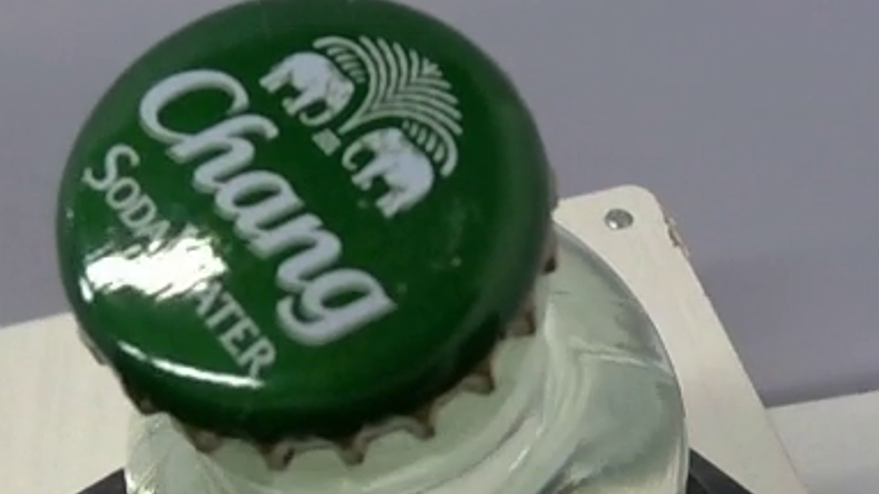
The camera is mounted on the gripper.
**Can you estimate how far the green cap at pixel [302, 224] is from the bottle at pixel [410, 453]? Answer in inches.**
0.8 inches

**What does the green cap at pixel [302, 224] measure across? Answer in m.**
0.038 metres

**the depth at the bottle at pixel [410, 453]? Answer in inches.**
2.9 inches

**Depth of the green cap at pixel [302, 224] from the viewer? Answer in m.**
0.066 metres

